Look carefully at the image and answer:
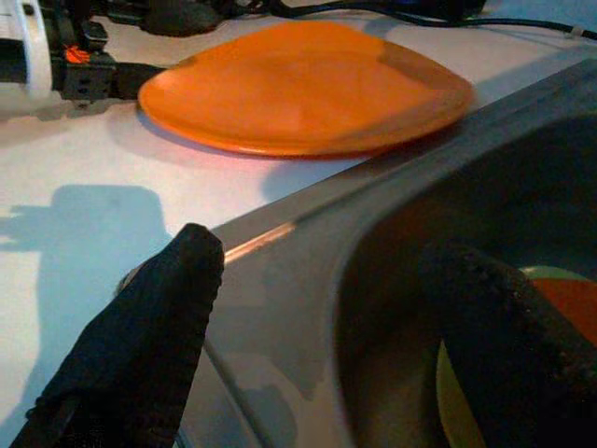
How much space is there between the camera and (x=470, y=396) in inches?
3.09

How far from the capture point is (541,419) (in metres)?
0.060

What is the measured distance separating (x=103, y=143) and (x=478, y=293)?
0.256 meters

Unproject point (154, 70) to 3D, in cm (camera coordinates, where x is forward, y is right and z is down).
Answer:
(28.1, -10.8, -11.2)

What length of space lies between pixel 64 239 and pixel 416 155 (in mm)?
199

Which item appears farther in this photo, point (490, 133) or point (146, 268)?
point (490, 133)

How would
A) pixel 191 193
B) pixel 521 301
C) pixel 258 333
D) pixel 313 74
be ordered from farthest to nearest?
pixel 313 74 > pixel 191 193 > pixel 258 333 > pixel 521 301

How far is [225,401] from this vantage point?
120mm

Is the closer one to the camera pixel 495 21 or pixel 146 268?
pixel 146 268

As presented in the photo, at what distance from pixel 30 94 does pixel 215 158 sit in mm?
115

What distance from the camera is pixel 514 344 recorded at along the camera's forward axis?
6.7cm

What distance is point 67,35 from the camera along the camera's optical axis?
0.214 m

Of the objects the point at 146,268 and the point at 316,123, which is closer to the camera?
the point at 146,268

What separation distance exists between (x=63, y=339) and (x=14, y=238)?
0.079m

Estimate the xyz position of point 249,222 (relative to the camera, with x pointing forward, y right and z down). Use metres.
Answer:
(0.182, -0.023, 0.002)

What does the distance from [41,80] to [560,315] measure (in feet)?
0.858

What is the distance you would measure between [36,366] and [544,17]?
50.7cm

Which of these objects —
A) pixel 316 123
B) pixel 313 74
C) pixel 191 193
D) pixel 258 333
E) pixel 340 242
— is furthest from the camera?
pixel 313 74

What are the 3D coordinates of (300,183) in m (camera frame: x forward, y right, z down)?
(0.212, 0.002, -0.020)

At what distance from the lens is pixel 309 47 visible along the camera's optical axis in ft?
1.097

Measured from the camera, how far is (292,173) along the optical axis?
0.219 metres

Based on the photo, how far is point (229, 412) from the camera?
4.64 inches

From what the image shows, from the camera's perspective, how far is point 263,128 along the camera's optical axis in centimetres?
24.9
